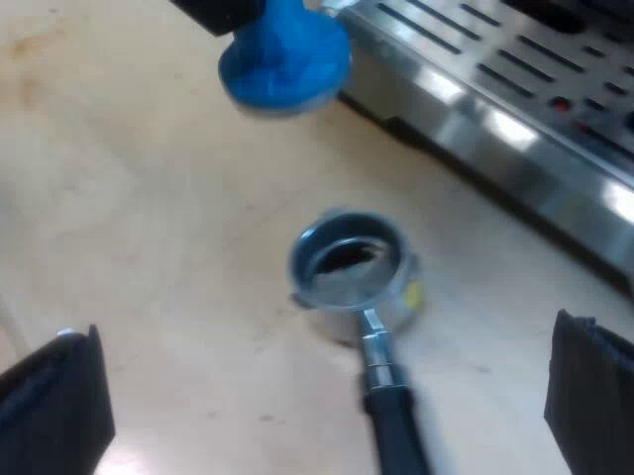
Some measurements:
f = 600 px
depth of the coffee machine seen at column 515, row 89
(in mm)
Answer: 305
Distance from the coffee machine seen at column 515, row 89 to the point at column 608, row 24 (mm)?
Answer: 67
Which sits further from the lens, the point at column 416, row 198 or the point at column 111, row 134?
Answer: point at column 111, row 134
What depth would a depth sensor at the camera report for the point at column 501, row 40 (mm)?
Answer: 323
Of the point at column 462, row 87 and the point at column 160, row 72, which lies nearer to the camera?
Answer: point at column 462, row 87
I'd like the distance from the camera to the point at column 608, row 24. (in mm)
Answer: 319
I'd like the distance from the camera to the point at column 560, row 339. (in mm)
Answer: 105
